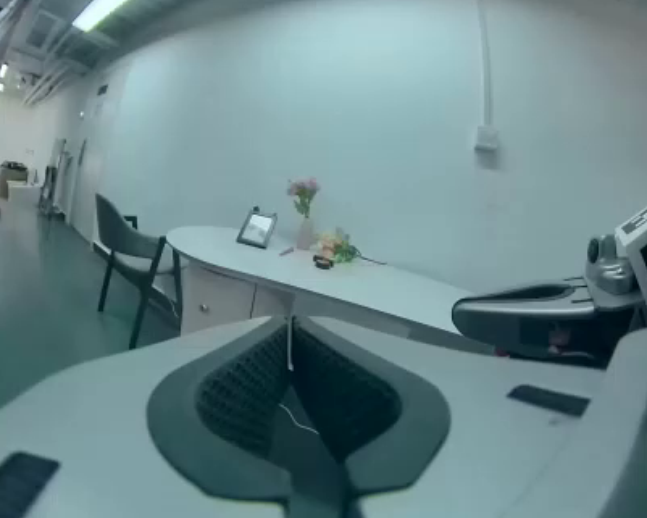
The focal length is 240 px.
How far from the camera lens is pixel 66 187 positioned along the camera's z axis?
2377 mm

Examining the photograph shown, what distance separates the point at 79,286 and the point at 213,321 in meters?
1.691

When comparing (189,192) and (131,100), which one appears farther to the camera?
(131,100)

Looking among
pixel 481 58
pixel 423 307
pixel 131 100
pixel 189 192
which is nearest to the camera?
pixel 423 307

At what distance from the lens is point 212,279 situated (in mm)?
705

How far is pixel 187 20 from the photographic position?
4.310ft

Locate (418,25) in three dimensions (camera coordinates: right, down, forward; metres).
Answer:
(0.542, -1.142, 0.859)

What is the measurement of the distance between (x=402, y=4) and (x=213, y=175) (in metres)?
1.513

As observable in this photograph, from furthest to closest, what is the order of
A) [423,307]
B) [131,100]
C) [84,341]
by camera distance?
[131,100], [84,341], [423,307]

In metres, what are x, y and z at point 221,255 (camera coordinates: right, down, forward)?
(-0.294, -0.001, 0.679)

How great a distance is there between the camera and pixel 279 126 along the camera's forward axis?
3.815 ft

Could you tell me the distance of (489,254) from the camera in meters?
0.960

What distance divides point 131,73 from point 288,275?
2.929 metres

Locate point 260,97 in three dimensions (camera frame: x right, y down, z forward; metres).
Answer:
(-0.355, -0.931, 1.178)

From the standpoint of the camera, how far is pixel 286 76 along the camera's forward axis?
1.111 m

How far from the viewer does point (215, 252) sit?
697mm

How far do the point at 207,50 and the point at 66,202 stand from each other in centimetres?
324.7

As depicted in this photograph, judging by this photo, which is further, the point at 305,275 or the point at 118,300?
the point at 118,300

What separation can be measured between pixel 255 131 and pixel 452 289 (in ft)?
4.082

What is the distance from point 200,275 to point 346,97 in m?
1.039

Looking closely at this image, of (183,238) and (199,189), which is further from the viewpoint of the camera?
(199,189)

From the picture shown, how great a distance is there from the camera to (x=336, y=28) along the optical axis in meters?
0.980

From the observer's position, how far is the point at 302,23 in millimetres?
1032
